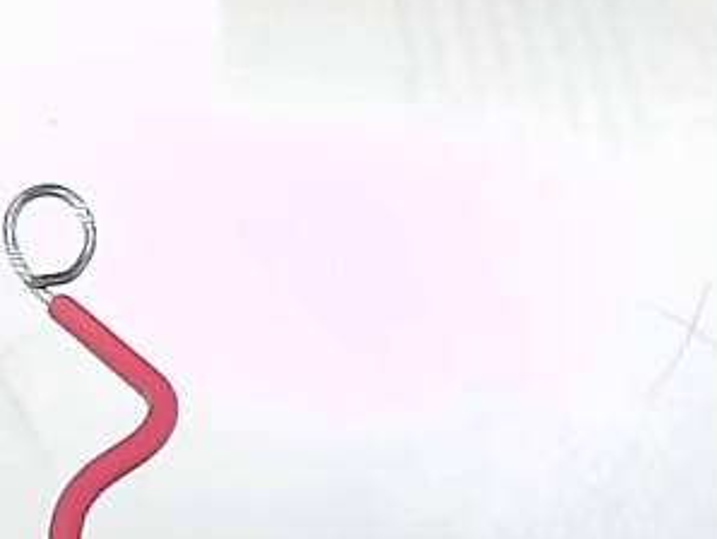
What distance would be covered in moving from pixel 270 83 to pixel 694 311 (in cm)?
7.9

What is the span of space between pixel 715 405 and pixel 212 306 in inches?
3.12

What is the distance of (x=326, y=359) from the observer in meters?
0.252

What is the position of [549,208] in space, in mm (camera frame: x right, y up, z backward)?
(31, 10, -266)

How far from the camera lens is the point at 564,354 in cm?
25.4

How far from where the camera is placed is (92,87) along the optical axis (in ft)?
0.896

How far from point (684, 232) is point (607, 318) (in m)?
0.021

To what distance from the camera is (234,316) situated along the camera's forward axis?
254 mm

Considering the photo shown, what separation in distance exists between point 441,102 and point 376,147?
14 mm

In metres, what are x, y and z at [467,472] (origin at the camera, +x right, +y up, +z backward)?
(0.016, -0.030, -0.244)

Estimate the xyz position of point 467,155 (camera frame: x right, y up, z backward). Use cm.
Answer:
(1.8, 1.9, -27.0)

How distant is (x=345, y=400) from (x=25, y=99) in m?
0.075

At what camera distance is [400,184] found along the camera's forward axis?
26.7 centimetres

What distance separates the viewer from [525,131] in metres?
0.272

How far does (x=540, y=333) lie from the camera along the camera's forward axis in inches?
10.05

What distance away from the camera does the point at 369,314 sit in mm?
256

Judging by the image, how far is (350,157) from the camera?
10.57 inches

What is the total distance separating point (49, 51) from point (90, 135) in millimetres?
19
